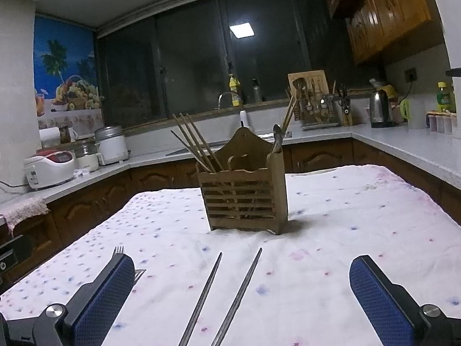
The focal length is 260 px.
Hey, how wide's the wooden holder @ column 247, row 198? 159 mm
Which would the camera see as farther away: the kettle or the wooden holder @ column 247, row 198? The kettle
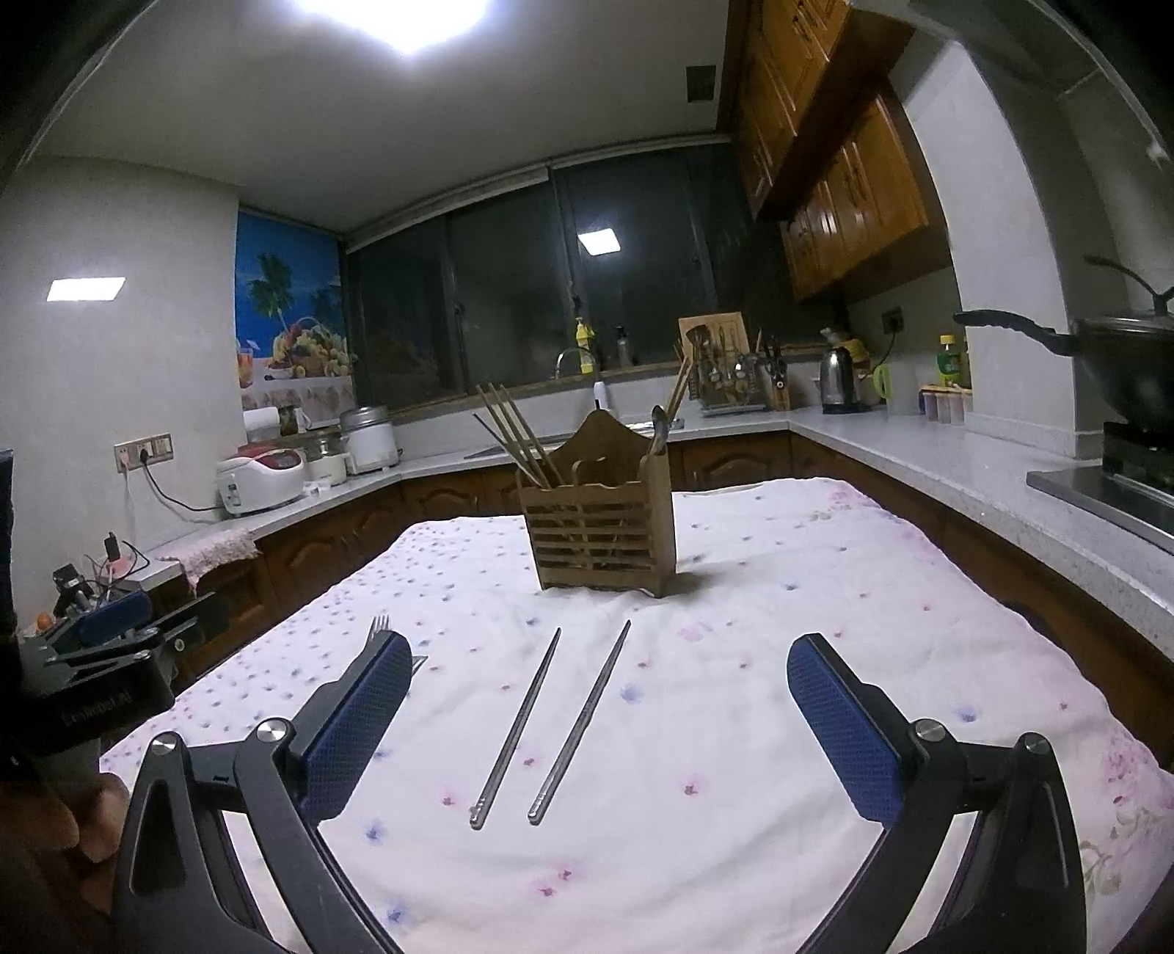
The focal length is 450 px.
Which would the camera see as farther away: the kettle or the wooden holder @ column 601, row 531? The kettle
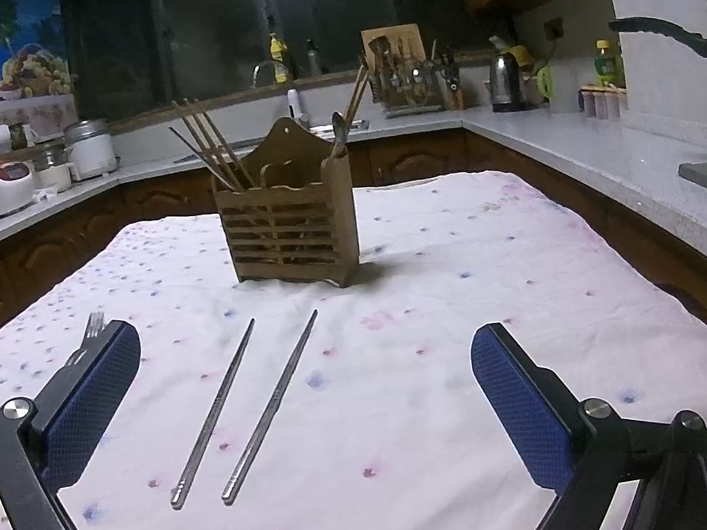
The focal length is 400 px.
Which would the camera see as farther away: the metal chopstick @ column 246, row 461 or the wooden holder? The wooden holder
